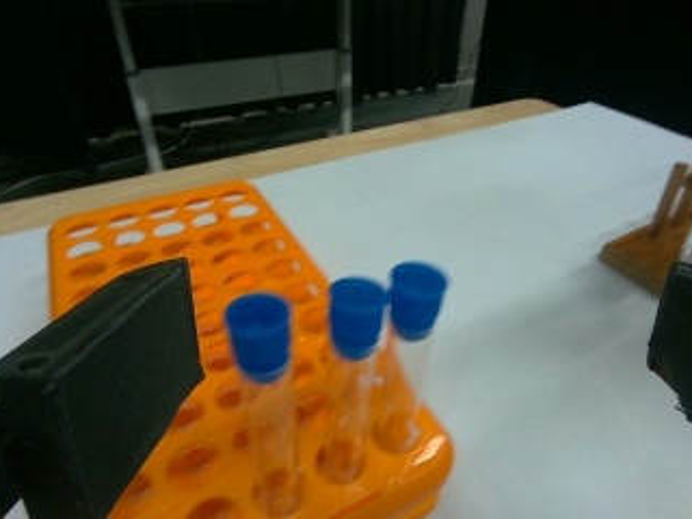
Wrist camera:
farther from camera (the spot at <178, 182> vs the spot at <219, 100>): spot at <219, 100>
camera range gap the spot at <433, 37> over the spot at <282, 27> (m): 0.43
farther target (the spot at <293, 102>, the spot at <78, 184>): spot at <293, 102>
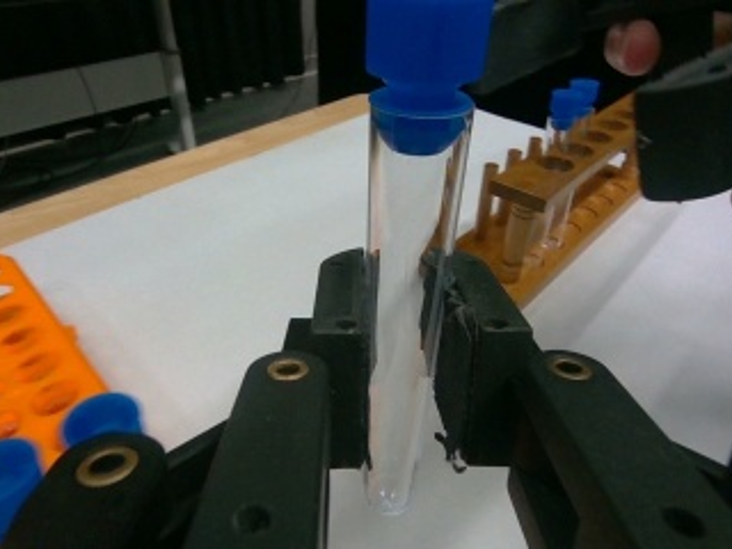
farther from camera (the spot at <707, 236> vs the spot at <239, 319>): spot at <707, 236>
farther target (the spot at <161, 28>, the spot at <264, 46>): spot at <264, 46>
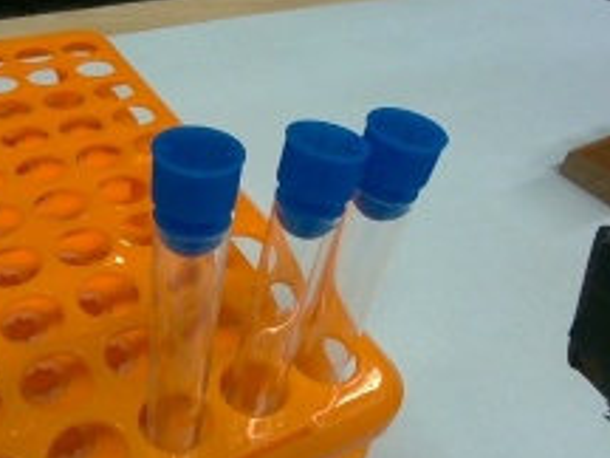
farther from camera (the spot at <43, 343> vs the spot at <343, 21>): spot at <343, 21>
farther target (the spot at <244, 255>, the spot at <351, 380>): spot at <244, 255>
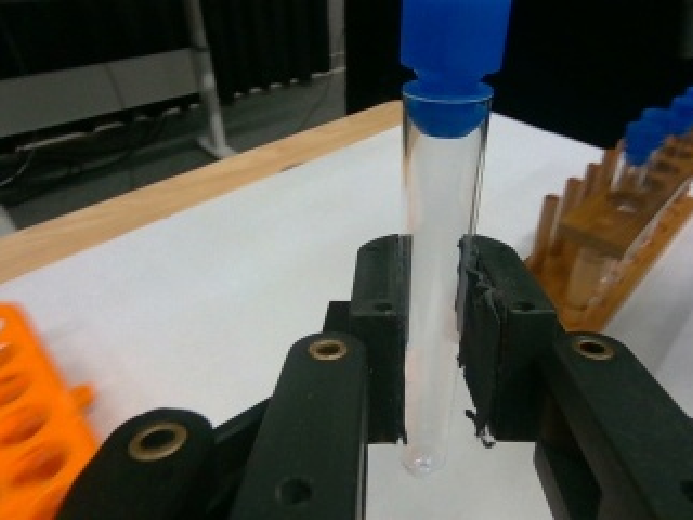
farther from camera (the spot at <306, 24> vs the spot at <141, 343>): spot at <306, 24>
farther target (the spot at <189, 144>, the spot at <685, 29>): spot at <189, 144>
